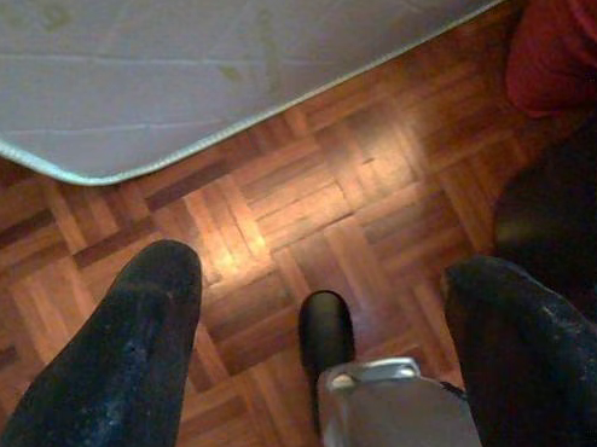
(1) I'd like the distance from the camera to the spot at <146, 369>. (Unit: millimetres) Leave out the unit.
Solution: 63
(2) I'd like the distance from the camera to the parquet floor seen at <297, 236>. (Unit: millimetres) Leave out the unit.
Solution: 676
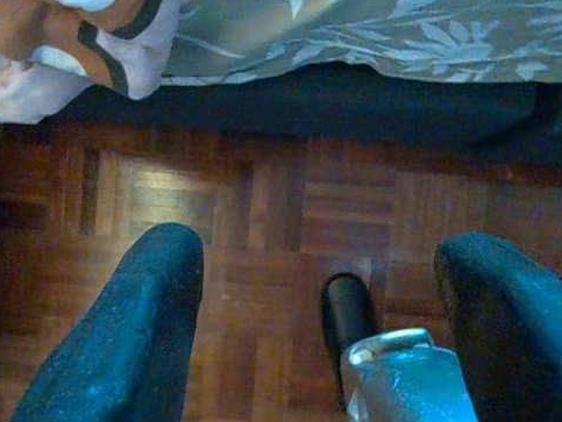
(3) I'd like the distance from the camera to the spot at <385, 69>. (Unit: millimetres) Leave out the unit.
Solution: 377
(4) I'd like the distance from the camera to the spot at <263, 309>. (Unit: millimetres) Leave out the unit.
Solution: 669
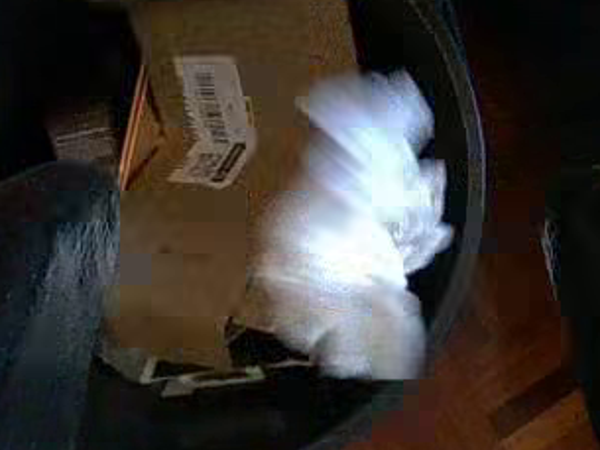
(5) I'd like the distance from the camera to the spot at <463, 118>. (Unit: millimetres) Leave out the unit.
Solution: 366
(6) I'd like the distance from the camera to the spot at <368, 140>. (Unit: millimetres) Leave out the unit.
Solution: 401
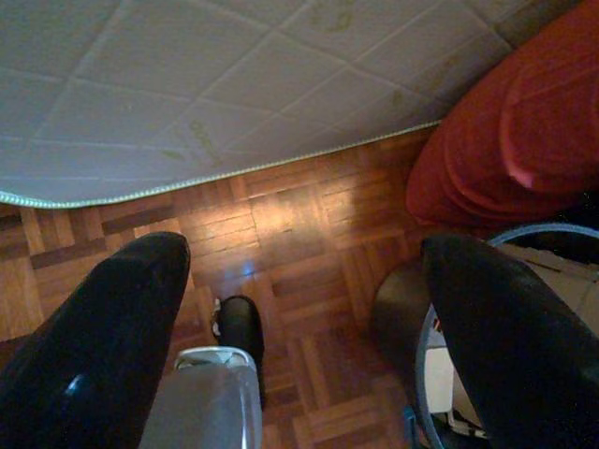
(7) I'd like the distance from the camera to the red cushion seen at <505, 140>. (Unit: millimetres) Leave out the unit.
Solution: 355
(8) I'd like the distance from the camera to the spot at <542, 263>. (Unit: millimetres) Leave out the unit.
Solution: 438
